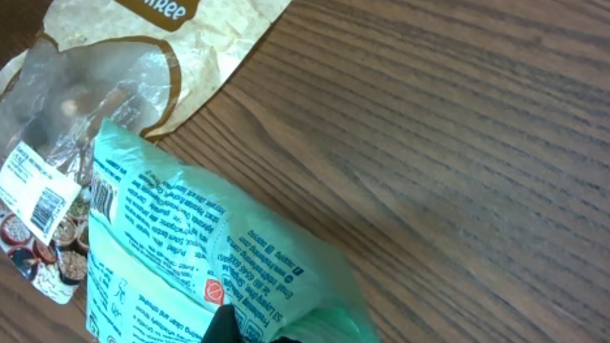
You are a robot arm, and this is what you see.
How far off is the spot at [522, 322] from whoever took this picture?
The camera is 7.5 inches from the spot at [522, 322].

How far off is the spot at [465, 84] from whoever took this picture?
The camera is 8.4 inches from the spot at [465, 84].

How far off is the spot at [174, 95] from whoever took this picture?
The camera is 9.3 inches from the spot at [174, 95].

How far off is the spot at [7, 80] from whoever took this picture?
The camera is 10.3 inches from the spot at [7, 80].

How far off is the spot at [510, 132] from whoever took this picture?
The camera is 8.1 inches from the spot at [510, 132].

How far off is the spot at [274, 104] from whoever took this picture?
The camera is 9.3 inches from the spot at [274, 104].

